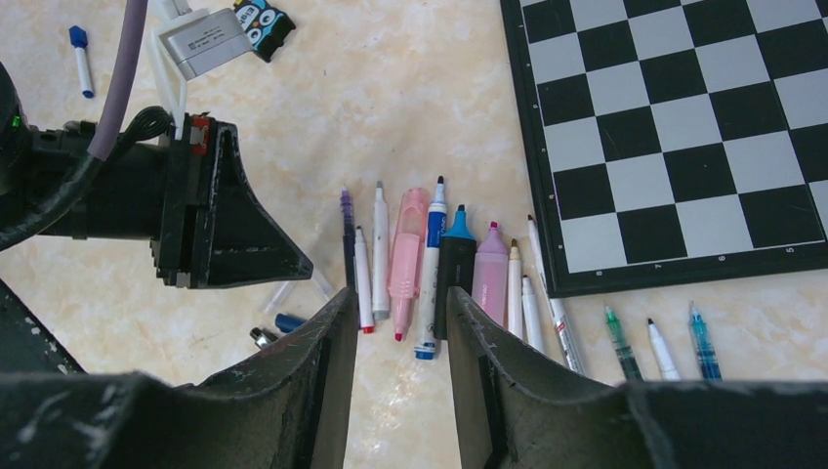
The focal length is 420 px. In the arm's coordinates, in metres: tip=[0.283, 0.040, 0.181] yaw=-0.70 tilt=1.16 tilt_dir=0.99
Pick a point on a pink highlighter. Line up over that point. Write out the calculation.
Pink highlighter: at (412, 220)
Where the gripper would land: (469, 327)
Error right in the image ≈ -0.040 m
Error up in the image ≈ 0.081 m
Image right, in the arm's axes = (cos(yaw), sin(yaw)) = (cos(-0.70), sin(-0.70)) = (0.765, -0.644)
Image up, in the arm's axes = (-sin(yaw), cos(yaw)) = (0.644, 0.765)
Move = error right × image right + error up × image up = -0.040 × (0.765, -0.644) + 0.081 × (0.644, 0.765) = (0.022, 0.088) m
Goal = tip + move = (0.283, 0.040) + (0.022, 0.088) = (0.305, 0.128) m
Distance to move = √(0.022² + 0.088²) = 0.091 m
Lined up to begin with (within 0.02 m)? 0.091 ≥ 0.02, so no
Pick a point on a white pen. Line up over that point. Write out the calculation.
White pen: at (360, 248)
Where the gripper would land: (469, 327)
Error right in the image ≈ -0.084 m
Error up in the image ≈ 0.063 m
Image right, in the arm's axes = (cos(yaw), sin(yaw)) = (cos(-0.70), sin(-0.70)) = (0.765, -0.644)
Image up, in the arm's axes = (-sin(yaw), cos(yaw)) = (0.644, 0.765)
Move = error right × image right + error up × image up = -0.084 × (0.765, -0.644) + 0.063 × (0.644, 0.765) = (-0.024, 0.102) m
Goal = tip + move = (0.283, 0.040) + (-0.024, 0.102) = (0.259, 0.142) m
Distance to move = √((-0.024)² + 0.102²) = 0.105 m
Lined up to begin with (within 0.02 m)? 0.105 ≥ 0.02, so no
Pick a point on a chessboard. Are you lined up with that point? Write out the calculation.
Chessboard: at (671, 88)
Where the gripper would land: (469, 327)
Error right in the image ≈ 0.147 m
Error up in the image ≈ 0.156 m
Image right, in the arm's axes = (cos(yaw), sin(yaw)) = (cos(-0.70), sin(-0.70)) = (0.765, -0.644)
Image up, in the arm's axes = (-sin(yaw), cos(yaw)) = (0.644, 0.765)
Move = error right × image right + error up × image up = 0.147 × (0.765, -0.644) + 0.156 × (0.644, 0.765) = (0.213, 0.025) m
Goal = tip + move = (0.283, 0.040) + (0.213, 0.025) = (0.496, 0.065) m
Distance to move = √(0.213² + 0.025²) = 0.214 m
Lined up (within 0.02 m)? 0.214 ≥ 0.02, so no
